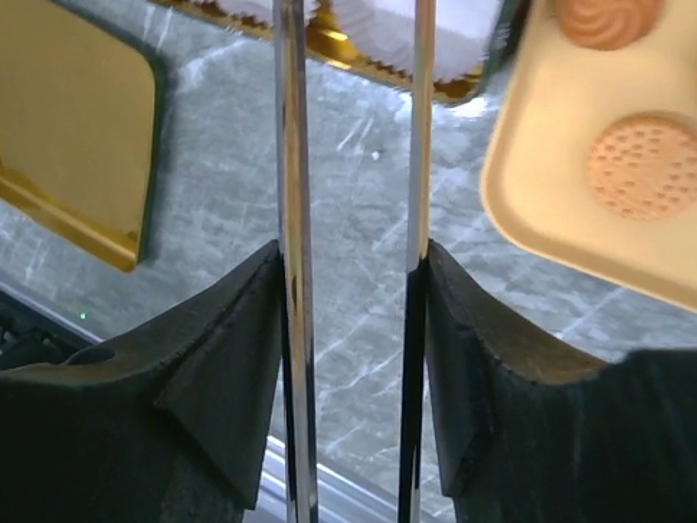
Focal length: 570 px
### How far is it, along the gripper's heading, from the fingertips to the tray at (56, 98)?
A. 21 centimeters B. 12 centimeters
A

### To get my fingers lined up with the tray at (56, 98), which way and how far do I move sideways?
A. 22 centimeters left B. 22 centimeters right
A

